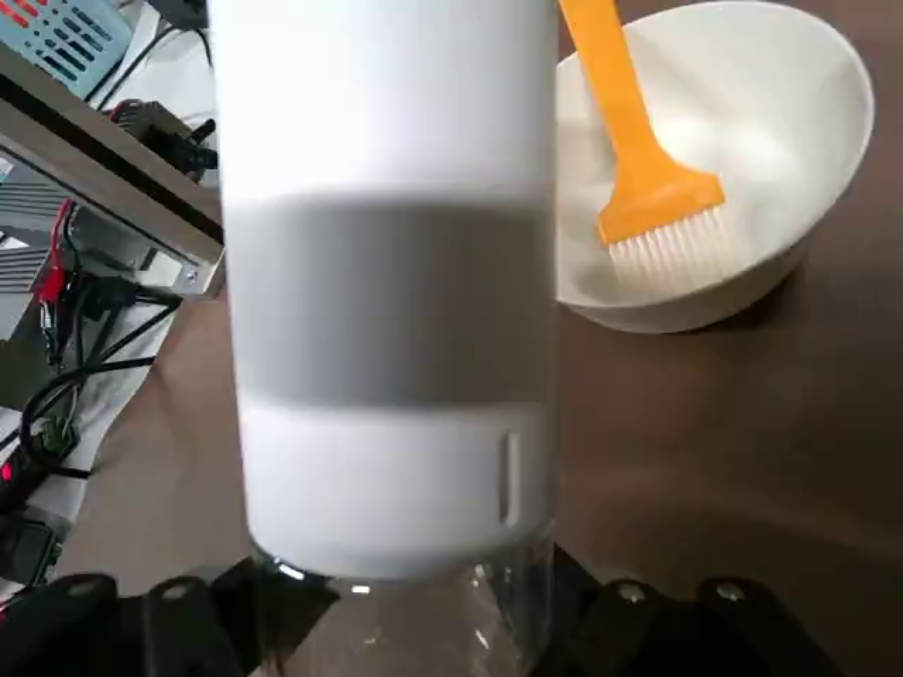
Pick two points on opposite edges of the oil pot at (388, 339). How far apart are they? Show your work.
True span ≈ 5.3 cm
Opposite edges: (233, 338), (552, 338)
Span in pixels = 552 − 233 = 319 px
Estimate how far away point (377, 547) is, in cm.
8.7
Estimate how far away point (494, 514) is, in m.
0.089
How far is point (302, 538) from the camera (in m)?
0.091
